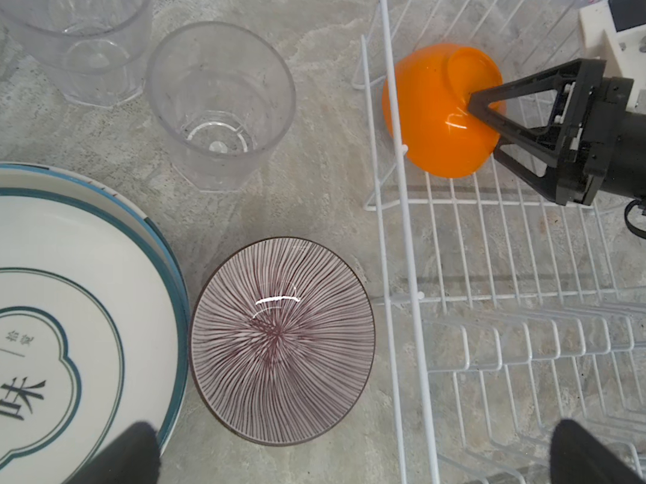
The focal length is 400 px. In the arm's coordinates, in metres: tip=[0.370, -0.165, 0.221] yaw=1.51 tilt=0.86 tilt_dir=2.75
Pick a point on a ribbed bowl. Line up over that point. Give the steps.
Ribbed bowl: at (281, 340)
Going straight down, the gripper lands at: (248, 394)
Offset right in the picture ≈ 0.023 m
Offset up in the picture ≈ 0.031 m
Picture right, in the arm's axes = (cos(yaw), sin(yaw)) = (cos(1.51), sin(1.51)) = (0.061, 0.998)
Picture up, in the arm's axes = (-sin(yaw), cos(yaw)) = (-0.998, 0.061)
Move = offset right * picture right + offset up * picture up = 0.023 * (0.061, 0.998) + 0.031 * (-0.998, 0.061) = (-0.030, 0.025) m
Target = tip + move = (0.370, -0.165) + (-0.030, 0.025) = (0.340, -0.140) m
Distance to move = sqrt((-0.030)^2 + 0.025^2) = 0.039 m
Already lined up (within 0.02 m)? 0.039 >= 0.02, so no
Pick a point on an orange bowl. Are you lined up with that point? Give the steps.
Orange bowl: at (430, 122)
Going straight down, the gripper lands at: (248, 394)
Offset right in the picture ≈ 0.119 m
Offset up in the picture ≈ 0.183 m
Picture right, in the arm's axes = (cos(yaw), sin(yaw)) = (cos(1.51), sin(1.51)) = (0.061, 0.998)
Picture up, in the arm's axes = (-sin(yaw), cos(yaw)) = (-0.998, 0.061)
Move = offset right * picture right + offset up * picture up = 0.119 * (0.061, 0.998) + 0.183 * (-0.998, 0.061) = (-0.175, 0.130) m
Target = tip + move = (0.370, -0.165) + (-0.175, 0.130) = (0.195, -0.035) m
Distance to move = sqrt((-0.175)^2 + 0.130^2) = 0.218 m
Lined up (within 0.02 m)? 0.218 >= 0.02, so no
